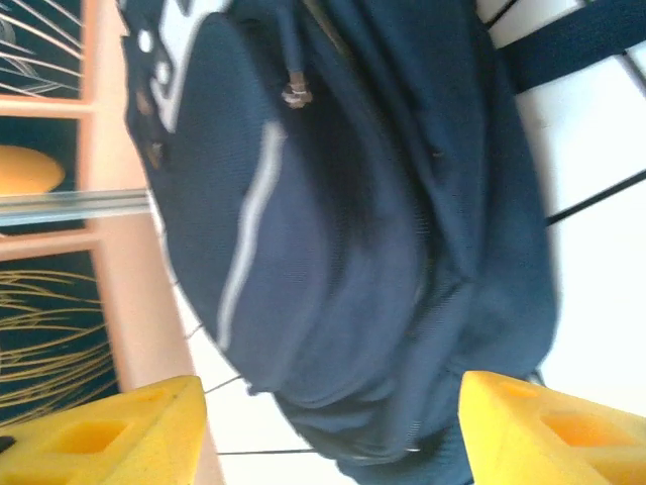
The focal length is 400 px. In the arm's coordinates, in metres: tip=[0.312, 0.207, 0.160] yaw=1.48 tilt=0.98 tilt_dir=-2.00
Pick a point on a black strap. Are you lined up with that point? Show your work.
Black strap: pixel (607, 27)
Where the gripper would land, going straight down: (600, 284)
Error right in the image: about -0.006 m
Error up in the image: about 0.106 m
Image right, in the arm's axes = (cos(yaw), sin(yaw)) = (cos(1.48), sin(1.48)) = (0.091, 0.996)
Image up, in the arm's axes = (-sin(yaw), cos(yaw)) = (-0.996, 0.091)
Move = error right * image right + error up * image up = -0.006 * (0.091, 0.996) + 0.106 * (-0.996, 0.091) = (-0.106, 0.004) m
Goal = tip + move = (0.312, 0.207) + (-0.106, 0.004) = (0.206, 0.211) m
Distance to move = sqrt((-0.106)^2 + 0.004^2) = 0.106 m
Lined up (within 0.02 m)? 0.106 >= 0.02, so no
